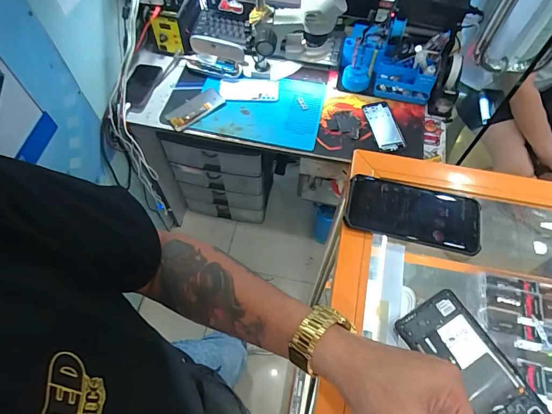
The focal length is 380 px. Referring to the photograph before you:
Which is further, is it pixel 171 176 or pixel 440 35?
pixel 171 176

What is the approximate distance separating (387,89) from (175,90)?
1.901 feet

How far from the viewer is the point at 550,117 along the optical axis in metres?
1.17

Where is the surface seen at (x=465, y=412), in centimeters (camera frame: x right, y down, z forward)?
(13.2, 14.3, 26.2)

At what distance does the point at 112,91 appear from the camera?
3.114 feet

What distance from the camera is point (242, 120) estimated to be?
100.4 centimetres

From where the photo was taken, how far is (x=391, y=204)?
0.43 m

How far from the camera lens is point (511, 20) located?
0.81m

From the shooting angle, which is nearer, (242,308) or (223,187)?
(242,308)

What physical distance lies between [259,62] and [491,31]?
0.56 m

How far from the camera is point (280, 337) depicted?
33.8cm

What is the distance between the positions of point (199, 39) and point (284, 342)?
93.3cm

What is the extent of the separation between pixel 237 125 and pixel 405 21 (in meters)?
0.50

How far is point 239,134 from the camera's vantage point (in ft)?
3.23

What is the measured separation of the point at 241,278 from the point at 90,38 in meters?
0.78

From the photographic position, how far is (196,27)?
3.504 ft

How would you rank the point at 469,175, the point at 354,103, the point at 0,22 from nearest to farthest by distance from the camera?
1. the point at 469,175
2. the point at 0,22
3. the point at 354,103

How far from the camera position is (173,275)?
0.38 m

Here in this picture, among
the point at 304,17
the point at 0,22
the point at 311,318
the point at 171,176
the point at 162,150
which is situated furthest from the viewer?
the point at 171,176

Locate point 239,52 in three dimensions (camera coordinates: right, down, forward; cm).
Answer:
(-9.9, -42.4, 103.3)

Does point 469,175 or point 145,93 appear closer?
point 469,175

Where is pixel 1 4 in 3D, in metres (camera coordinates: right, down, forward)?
(-0.465, -0.344, 0.641)

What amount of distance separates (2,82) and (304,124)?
25.39 inches
